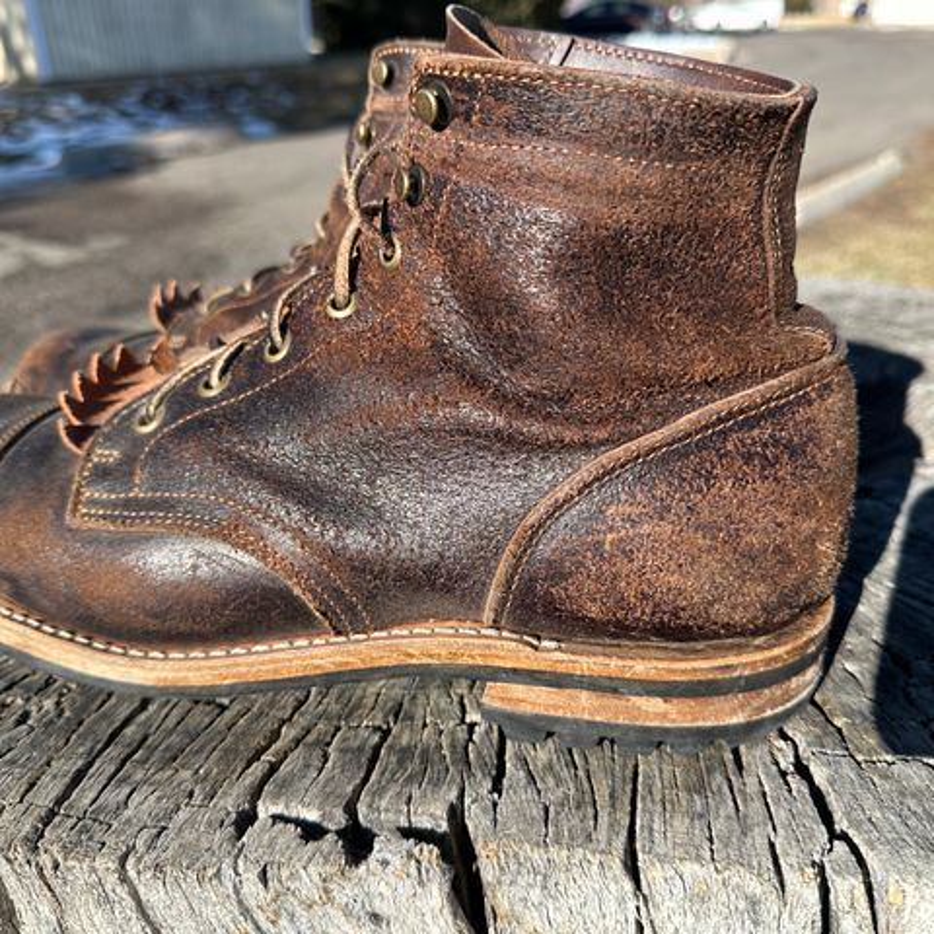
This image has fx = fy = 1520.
> For this image, determine the depth of the boot heel at [668, 693].
approximately 43.8 cm
> Give an estimate of the distance between the boot heel at [668, 693] and the heel counter at [693, 522].
approximately 5.1 cm
> How long is the boot heel at [668, 693] in actual size?
approximately 9.8 cm
> I want to know how far the heel counter at [693, 522] is from the camera.
approximately 42.7 cm
